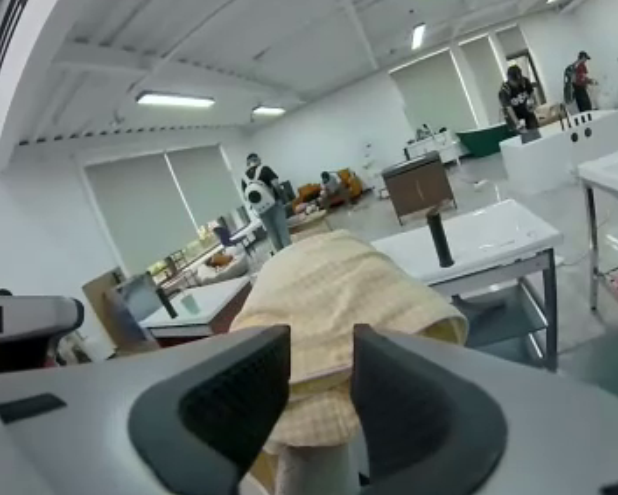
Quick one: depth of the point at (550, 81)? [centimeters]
Looks like 303.4 centimeters.
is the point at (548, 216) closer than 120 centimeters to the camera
No.
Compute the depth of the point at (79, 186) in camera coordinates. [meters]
2.891 meters or so.
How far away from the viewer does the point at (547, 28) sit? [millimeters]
It's 2580 millimeters away.
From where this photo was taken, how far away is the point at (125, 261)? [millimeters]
3450 millimeters, roughly.
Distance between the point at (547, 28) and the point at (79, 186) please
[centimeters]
Close to 790.1 centimeters.
